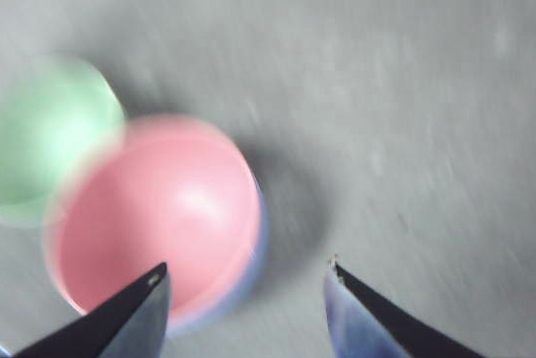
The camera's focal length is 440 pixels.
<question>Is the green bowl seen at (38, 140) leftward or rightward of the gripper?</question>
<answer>left</answer>
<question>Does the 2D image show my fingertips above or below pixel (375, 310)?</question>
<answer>above</answer>
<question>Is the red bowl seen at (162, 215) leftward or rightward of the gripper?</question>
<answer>left</answer>
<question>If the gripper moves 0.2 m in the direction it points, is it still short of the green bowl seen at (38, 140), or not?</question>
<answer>yes</answer>
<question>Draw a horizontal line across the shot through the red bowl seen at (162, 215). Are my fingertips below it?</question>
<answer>yes</answer>
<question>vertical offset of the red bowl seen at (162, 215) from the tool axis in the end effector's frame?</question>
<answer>down: 0.090 m</answer>
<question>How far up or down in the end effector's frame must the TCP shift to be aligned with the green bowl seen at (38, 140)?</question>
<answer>down: 0.046 m</answer>
